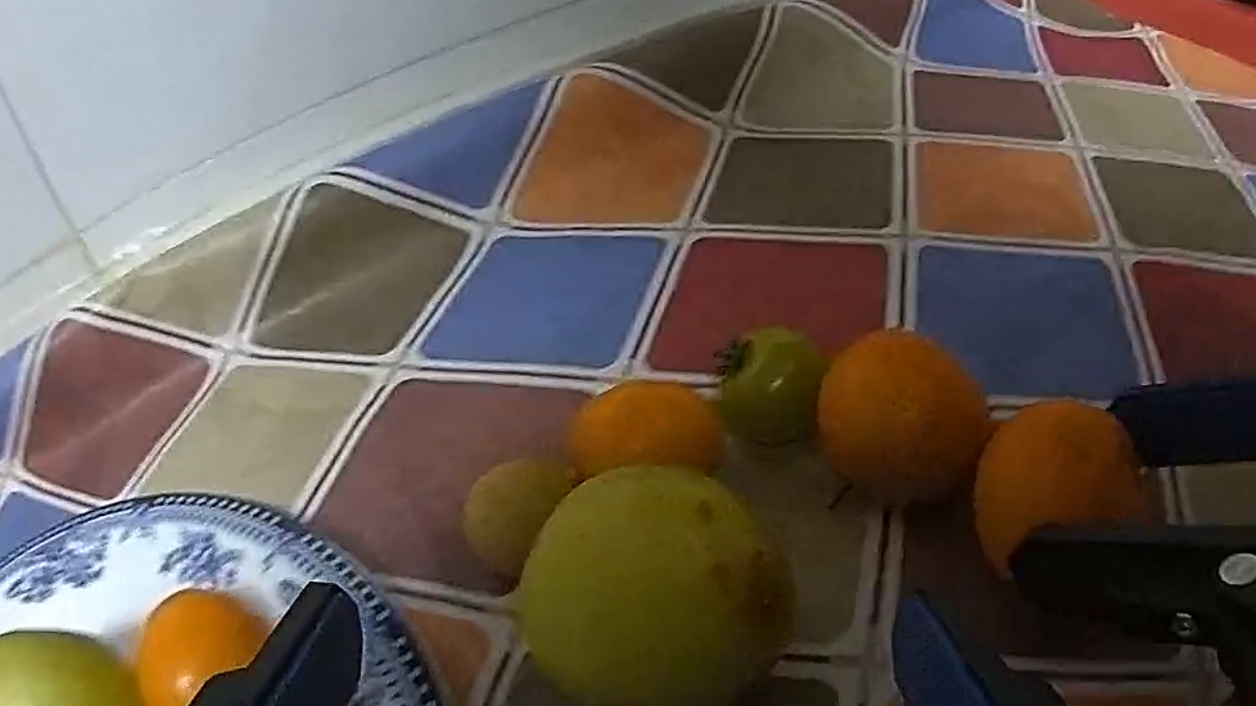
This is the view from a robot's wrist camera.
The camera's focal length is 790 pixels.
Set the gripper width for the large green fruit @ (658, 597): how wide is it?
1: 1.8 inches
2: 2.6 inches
1

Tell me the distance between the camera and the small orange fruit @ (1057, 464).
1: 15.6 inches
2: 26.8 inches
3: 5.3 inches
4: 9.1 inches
3

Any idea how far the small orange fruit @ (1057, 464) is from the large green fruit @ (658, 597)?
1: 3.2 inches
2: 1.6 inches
1

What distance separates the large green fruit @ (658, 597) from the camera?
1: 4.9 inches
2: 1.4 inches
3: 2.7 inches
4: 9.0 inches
1

